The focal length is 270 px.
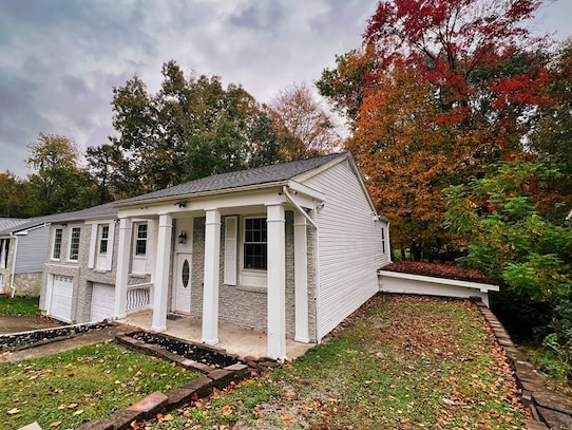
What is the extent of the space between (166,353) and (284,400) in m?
2.76

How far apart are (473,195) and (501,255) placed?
2.90m

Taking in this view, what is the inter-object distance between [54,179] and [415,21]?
33169 mm

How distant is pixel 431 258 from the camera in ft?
67.3

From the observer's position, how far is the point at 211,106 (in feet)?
74.8

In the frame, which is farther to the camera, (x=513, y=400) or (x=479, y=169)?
(x=479, y=169)

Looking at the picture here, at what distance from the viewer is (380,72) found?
1641 centimetres

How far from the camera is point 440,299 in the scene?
36.1 ft

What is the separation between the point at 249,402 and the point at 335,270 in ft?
13.7

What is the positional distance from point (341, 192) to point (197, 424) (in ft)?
21.7

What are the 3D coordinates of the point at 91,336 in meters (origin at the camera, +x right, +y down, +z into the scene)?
(-4.78, 2.95, 6.46)

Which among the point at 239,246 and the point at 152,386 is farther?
the point at 239,246

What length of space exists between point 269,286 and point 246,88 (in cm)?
2277

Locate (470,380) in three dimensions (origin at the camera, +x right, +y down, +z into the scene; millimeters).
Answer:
(2894, 2609, 4628)

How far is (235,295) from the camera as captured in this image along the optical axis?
7.37 metres

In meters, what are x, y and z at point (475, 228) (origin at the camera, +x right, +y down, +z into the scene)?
(6.93, 0.46, 10.50)

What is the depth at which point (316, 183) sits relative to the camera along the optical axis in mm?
6652

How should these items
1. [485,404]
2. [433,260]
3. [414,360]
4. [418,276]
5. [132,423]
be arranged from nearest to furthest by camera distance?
[132,423]
[485,404]
[414,360]
[418,276]
[433,260]

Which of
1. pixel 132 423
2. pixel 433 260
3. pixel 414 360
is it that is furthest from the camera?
pixel 433 260

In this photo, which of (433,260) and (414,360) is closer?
(414,360)

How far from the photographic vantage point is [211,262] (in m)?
5.86

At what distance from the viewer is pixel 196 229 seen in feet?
27.1

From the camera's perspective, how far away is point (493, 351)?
19.5ft
